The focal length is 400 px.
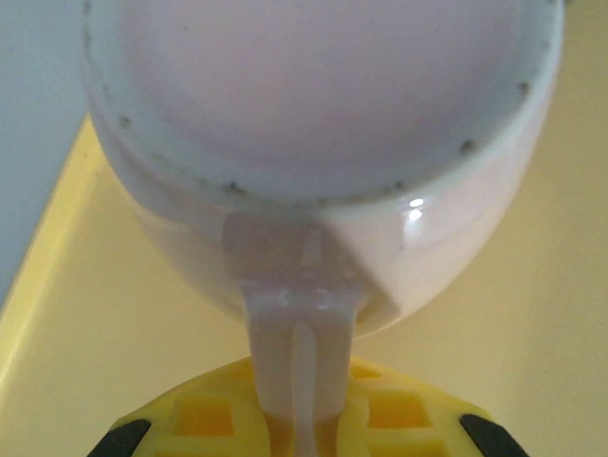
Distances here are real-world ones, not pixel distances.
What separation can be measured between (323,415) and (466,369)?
13.1 cm

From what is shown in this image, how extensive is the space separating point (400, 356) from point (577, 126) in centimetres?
13.6

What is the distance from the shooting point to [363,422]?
0.06 m

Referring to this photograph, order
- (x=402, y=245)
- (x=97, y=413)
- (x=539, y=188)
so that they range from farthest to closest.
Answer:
(x=539, y=188), (x=97, y=413), (x=402, y=245)

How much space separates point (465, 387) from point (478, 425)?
12.2cm

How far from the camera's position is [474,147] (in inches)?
4.19

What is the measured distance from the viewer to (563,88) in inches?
7.42

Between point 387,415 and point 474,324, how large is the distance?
122mm

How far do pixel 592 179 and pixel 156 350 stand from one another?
21.1 cm

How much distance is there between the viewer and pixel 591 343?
0.17 metres

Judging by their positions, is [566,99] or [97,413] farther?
[566,99]

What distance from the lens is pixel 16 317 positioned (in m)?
0.16

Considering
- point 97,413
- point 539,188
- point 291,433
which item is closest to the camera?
point 291,433

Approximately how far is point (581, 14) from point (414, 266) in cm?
17.6

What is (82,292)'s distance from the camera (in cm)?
16.7

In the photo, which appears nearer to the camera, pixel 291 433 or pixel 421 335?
pixel 291 433

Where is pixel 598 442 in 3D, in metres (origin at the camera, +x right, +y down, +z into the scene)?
(0.125, 0.091, 0.168)

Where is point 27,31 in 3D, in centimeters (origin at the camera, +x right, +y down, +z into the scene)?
(-13.0, -9.2, 18.2)

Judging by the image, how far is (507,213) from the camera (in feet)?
0.59

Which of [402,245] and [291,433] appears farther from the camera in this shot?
[402,245]

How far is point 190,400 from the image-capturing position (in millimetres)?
70

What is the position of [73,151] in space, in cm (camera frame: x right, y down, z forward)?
(-9.8, -3.3, 16.5)

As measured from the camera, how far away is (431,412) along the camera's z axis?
0.211 feet
